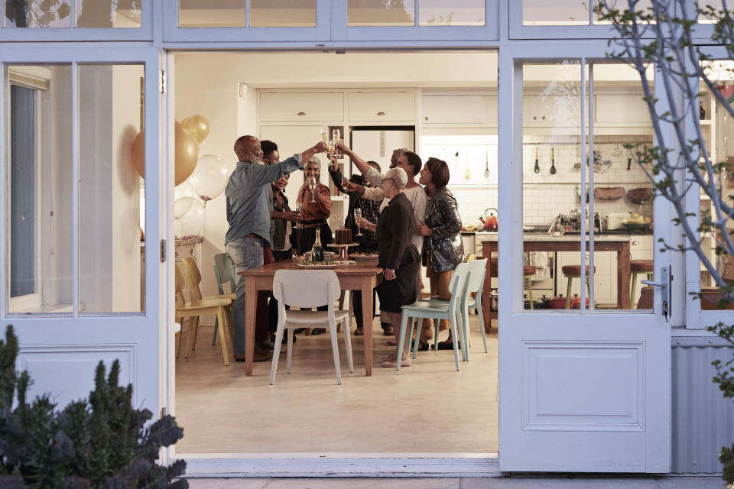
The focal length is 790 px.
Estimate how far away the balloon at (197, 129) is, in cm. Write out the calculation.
Edges: (184, 118), (205, 139)
Real span: about 29.8 cm
Apparent span = sqrt((205 - 184)^2 + (139 - 118)^2) = 30 px
Distance from the camera = focal length * real span / apparent span = 790 * 29.8 / 30 = 784.7 cm
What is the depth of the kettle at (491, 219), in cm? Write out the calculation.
Edges: (490, 207), (490, 230)
Real span: about 27.8 cm
Apparent span = 230 - 207 = 23 px
Distance from the camera = focal length * real span / apparent span = 790 * 27.8 / 23 = 954.9 cm
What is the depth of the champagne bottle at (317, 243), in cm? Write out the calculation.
Edges: (317, 227), (317, 263)
Real span: about 30.0 cm
Apparent span = 263 - 227 = 36 px
Distance from the camera = focal length * real span / apparent span = 790 * 30.0 / 36 = 658.3 cm
